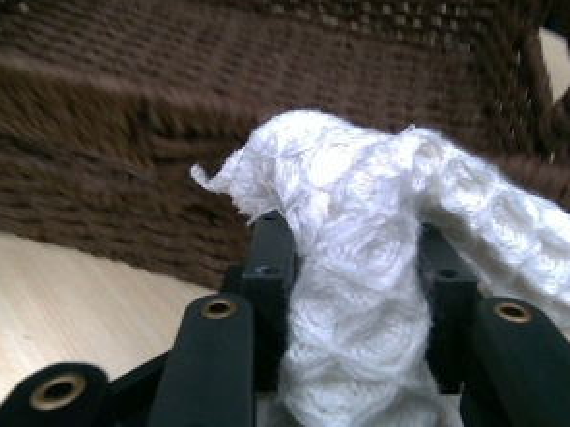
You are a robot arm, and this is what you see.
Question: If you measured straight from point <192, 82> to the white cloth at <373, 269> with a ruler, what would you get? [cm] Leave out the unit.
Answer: 26

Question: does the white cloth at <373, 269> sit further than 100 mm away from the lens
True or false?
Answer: false

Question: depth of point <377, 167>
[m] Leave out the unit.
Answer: 0.08

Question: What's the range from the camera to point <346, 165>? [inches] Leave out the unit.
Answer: 3

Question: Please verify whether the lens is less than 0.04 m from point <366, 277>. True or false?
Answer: false

